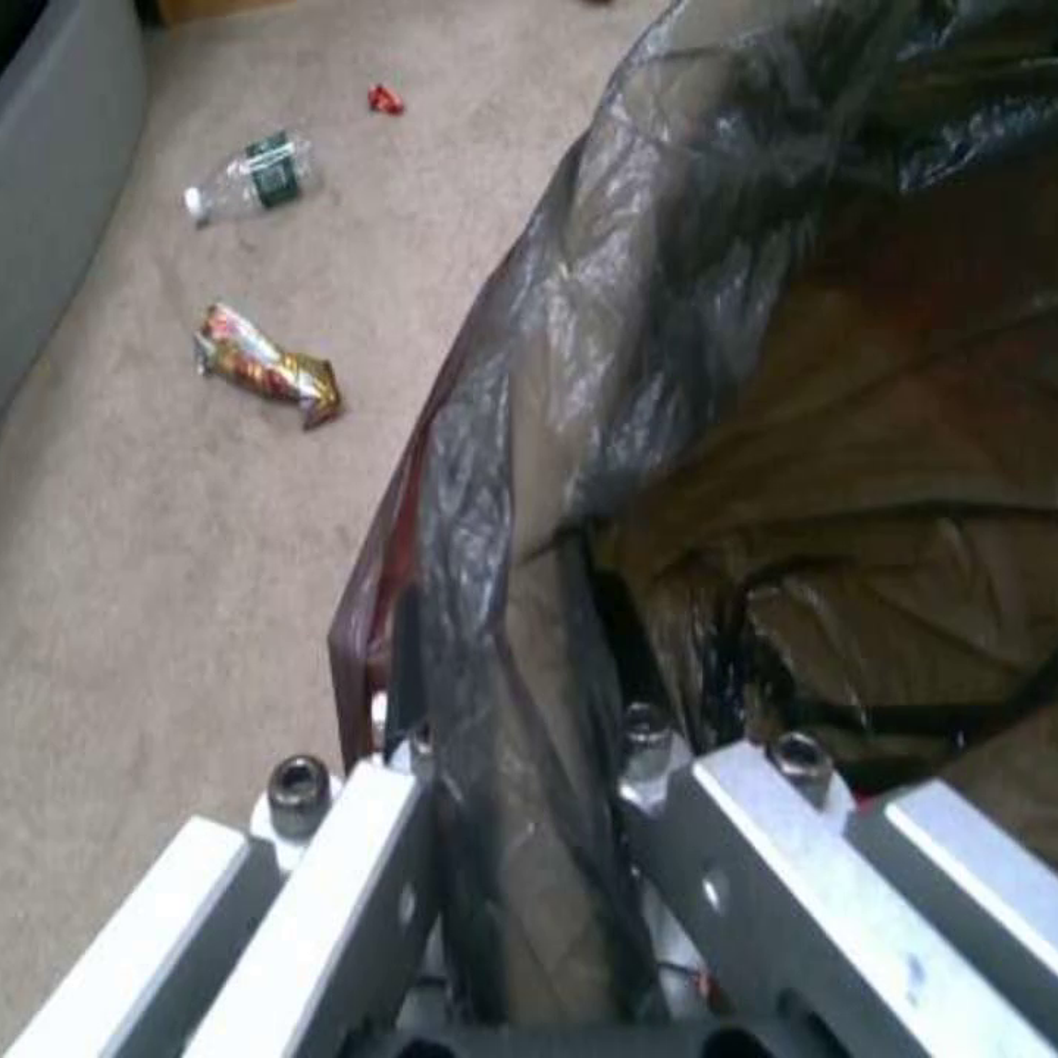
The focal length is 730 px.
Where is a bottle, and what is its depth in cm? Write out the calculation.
Location: (274, 171)
Endpoints: (185, 207), (312, 155)
Span in the image = √((312 - 185)² + (207 - 155)²) = 137 px
Actual span ≈ 18.7 cm
Distance = focal length × actual span / span in the image = 730 × 18.7 / 137 = 99.6 cm
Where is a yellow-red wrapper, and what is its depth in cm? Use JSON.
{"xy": [234, 350], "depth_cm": 80.3}
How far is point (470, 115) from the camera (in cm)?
109.0
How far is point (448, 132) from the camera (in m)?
1.069
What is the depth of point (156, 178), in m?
1.099
